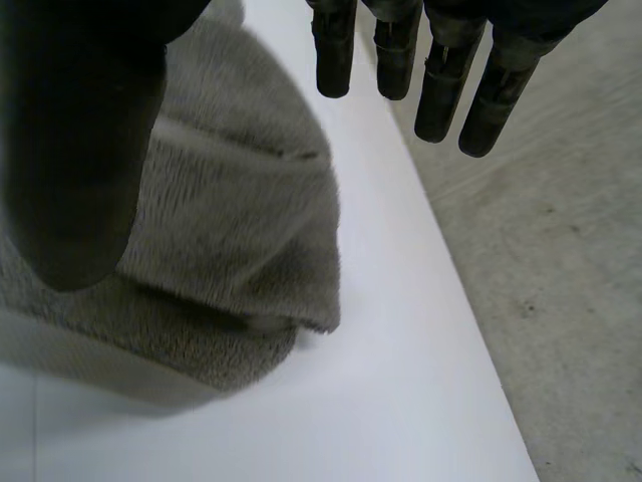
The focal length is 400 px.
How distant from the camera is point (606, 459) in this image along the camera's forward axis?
0.46 m

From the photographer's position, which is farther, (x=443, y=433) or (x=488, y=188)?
(x=488, y=188)

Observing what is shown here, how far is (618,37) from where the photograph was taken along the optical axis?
1.637ft

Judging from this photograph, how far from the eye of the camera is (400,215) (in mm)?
560

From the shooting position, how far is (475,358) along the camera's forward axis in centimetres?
52.7

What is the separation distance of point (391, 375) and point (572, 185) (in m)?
0.35

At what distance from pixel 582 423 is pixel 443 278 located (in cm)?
23.7

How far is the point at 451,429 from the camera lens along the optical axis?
17.21 inches

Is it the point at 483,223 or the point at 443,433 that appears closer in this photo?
the point at 443,433

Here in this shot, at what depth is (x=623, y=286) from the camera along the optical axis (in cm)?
46.7

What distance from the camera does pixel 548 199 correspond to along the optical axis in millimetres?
532

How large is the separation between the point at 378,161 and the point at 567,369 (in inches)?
14.59

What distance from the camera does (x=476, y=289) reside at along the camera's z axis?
1.909 ft

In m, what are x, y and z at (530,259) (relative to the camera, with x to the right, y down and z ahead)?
(0.292, 0.030, 0.539)

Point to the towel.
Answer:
(241, 220)

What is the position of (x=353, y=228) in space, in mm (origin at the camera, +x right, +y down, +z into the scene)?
(42, -11, 468)

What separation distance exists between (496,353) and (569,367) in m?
0.09
